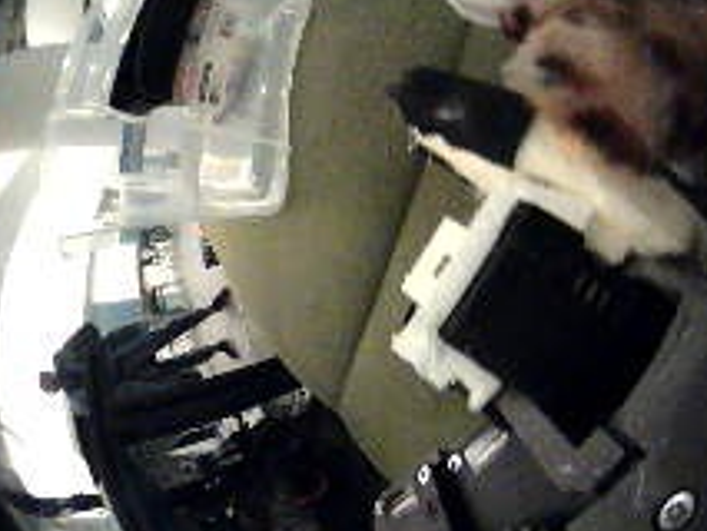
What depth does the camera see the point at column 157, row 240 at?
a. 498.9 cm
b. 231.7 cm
a

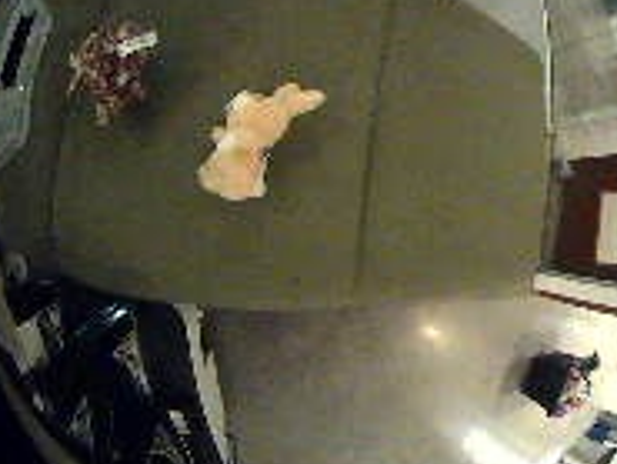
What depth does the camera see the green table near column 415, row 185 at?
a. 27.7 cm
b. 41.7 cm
b

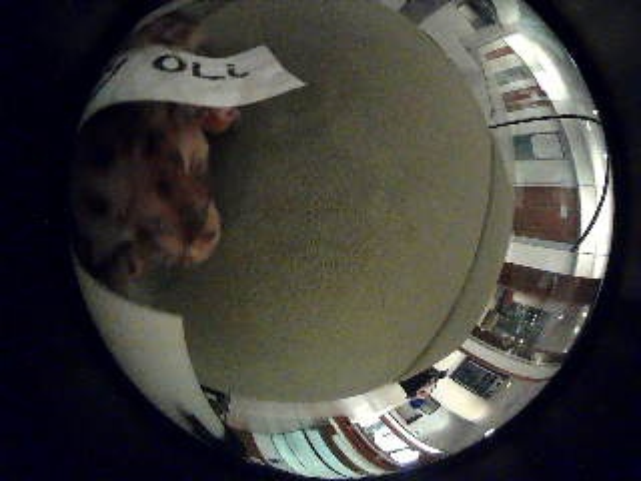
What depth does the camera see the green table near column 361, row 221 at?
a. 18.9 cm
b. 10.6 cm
b

